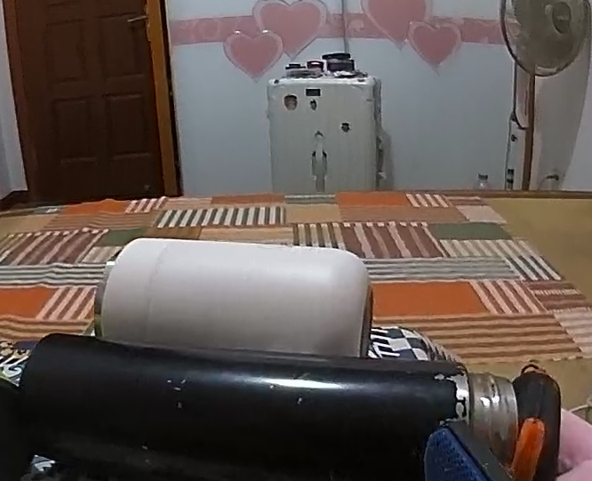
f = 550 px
**So how far away from us is the black flask near (x=243, y=399) in this picture (centimeters)? A rough figure will do. Reply in plain English.**
20 centimeters.

**What distance is pixel (x=265, y=148) from the camera at (centimeters)? A rough figure will do. Reply in plain English.**
The camera is 220 centimeters from pixel (x=265, y=148).

**Which one is more in the foreground, pixel (x=29, y=156) or pixel (x=500, y=172)? Reply in plain English.**
Looks like pixel (x=500, y=172).

